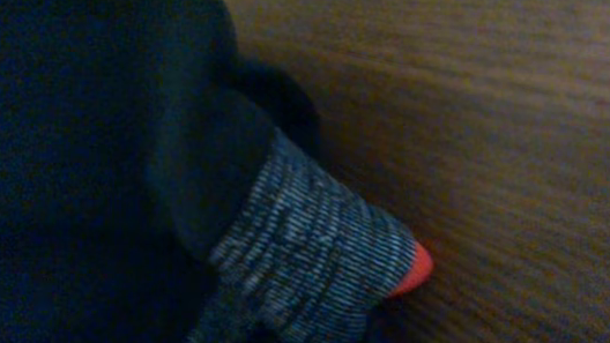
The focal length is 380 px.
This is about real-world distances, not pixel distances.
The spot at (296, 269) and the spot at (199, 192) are 2.6 centimetres apart.
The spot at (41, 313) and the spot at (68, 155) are 2.9 centimetres apart.
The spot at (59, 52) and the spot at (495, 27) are 8.3 centimetres apart.
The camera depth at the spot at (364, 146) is 9.8 centimetres.
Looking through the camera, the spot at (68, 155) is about 7.5 centimetres away.
